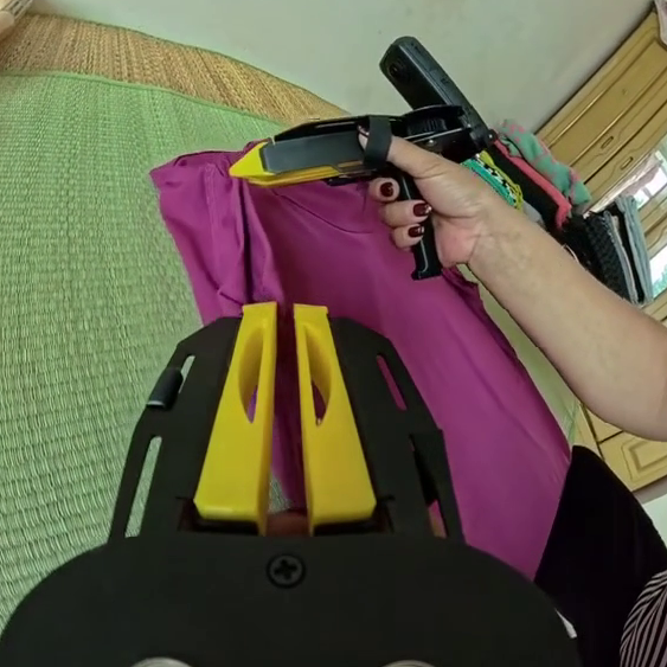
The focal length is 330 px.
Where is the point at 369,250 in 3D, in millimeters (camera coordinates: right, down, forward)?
(55, -123, 488)

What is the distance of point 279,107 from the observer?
62.5 centimetres

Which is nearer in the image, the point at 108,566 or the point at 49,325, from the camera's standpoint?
the point at 108,566

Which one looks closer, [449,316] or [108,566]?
[108,566]

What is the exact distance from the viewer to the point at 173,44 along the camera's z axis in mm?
522

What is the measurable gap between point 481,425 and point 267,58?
3.125 feet

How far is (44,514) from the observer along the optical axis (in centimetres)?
12.0

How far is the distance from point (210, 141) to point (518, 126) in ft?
4.74

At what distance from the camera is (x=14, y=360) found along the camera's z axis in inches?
5.67

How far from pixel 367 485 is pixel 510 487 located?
456 mm

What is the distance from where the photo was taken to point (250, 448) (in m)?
0.07

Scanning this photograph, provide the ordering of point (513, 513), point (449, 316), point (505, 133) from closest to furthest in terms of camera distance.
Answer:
1. point (513, 513)
2. point (449, 316)
3. point (505, 133)

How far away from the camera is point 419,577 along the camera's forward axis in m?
0.05

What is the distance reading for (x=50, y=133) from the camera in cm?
23.1

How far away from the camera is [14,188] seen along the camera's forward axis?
0.602ft

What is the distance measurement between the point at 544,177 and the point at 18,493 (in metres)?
1.73

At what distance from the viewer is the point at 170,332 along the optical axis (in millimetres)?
231

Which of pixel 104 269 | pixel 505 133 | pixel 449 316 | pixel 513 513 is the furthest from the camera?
pixel 505 133

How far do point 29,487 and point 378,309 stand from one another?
39.7 centimetres

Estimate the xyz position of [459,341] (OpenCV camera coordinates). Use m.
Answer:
(0.202, 0.014, 0.518)

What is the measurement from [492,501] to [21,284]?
20.96 inches

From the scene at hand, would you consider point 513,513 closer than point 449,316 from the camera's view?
Yes

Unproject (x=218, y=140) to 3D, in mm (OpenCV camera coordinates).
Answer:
(-160, -280, 412)
